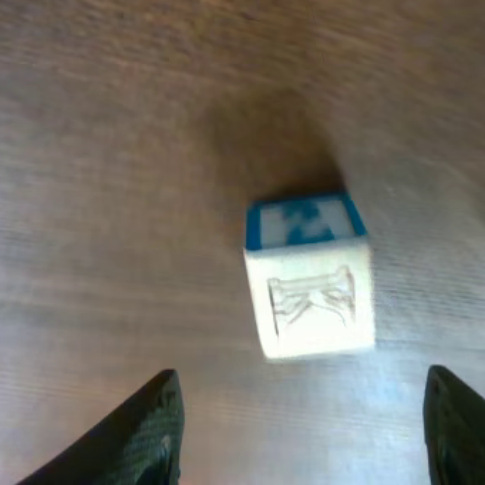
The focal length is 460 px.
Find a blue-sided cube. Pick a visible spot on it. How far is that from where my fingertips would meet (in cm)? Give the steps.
Where the fingertips would meet: at (302, 393), depth ≈ 9.5 cm
Blue-sided cube: at (300, 221), depth ≈ 12.1 cm
Ahead = object depth − fingertip depth = 12.1 − 9.5 = 2.6 cm
Right of the fingertips ≈ -0.1 cm
Down from the fingertips ≈ -3.6 cm
Total distance = √(ahead² + right² + down²) = √(2.6² + (-0.1)² + (-3.6)²) = 4.4 cm
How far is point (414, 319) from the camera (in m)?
0.159
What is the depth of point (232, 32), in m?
0.114
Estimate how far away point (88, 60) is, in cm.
11.3
